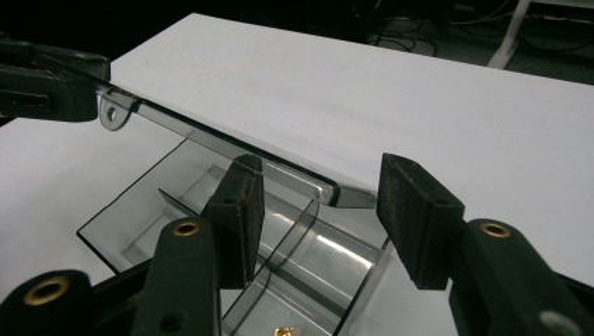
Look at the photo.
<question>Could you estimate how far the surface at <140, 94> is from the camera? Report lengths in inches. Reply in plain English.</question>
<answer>The camera sees the surface at <140, 94> at a depth of 16.0 inches.</answer>
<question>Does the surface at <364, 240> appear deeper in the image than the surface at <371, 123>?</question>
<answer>No.</answer>
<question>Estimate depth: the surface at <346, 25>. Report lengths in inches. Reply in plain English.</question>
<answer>In this image, the depth of the surface at <346, 25> is roughly 57.8 inches.</answer>
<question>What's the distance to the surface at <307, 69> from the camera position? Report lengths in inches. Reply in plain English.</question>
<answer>The camera's distance to the surface at <307, 69> comes out to 15.1 inches.</answer>
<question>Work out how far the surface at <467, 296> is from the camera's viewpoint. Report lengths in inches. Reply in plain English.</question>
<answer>Seen from the camera, the surface at <467, 296> lies at a depth of 2.6 inches.</answer>
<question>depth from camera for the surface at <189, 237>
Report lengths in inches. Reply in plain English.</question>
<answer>Measured from the camera, the surface at <189, 237> is 2.6 inches away.</answer>
